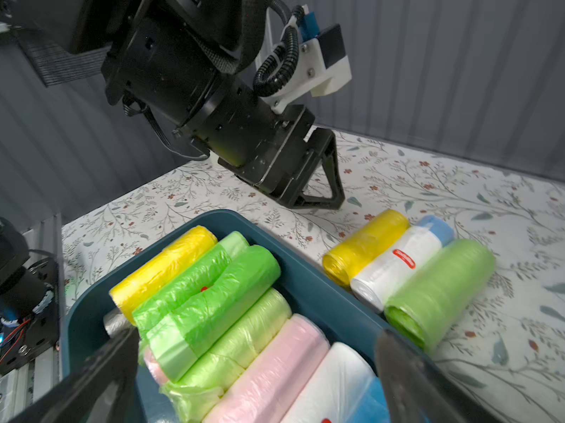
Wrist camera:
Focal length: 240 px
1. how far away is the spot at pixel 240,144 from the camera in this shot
174 mm
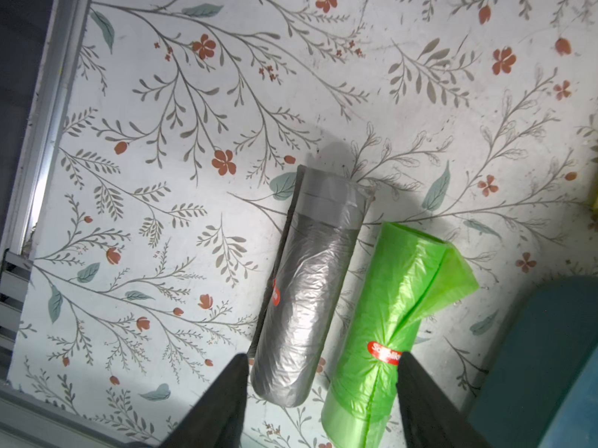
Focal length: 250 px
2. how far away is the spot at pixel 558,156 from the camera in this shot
163 mm
